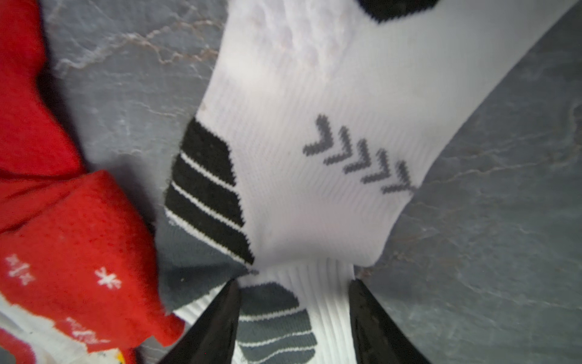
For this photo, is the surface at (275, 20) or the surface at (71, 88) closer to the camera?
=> The surface at (275, 20).
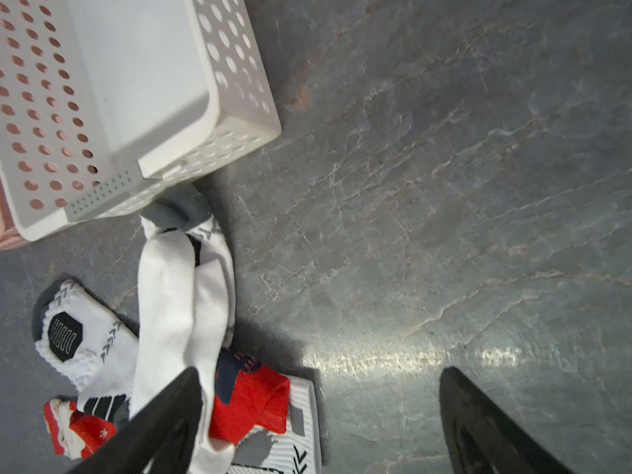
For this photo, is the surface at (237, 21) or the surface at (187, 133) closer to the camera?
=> The surface at (187, 133).
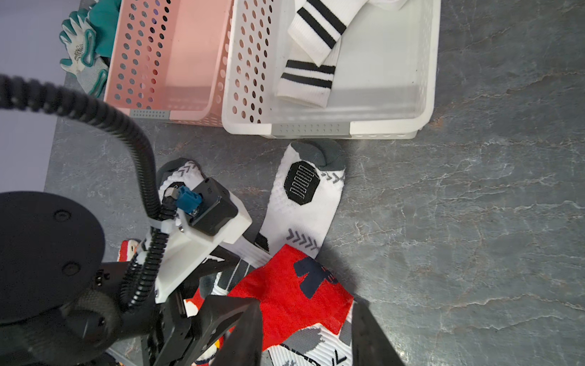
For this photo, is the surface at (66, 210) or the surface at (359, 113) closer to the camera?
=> The surface at (66, 210).
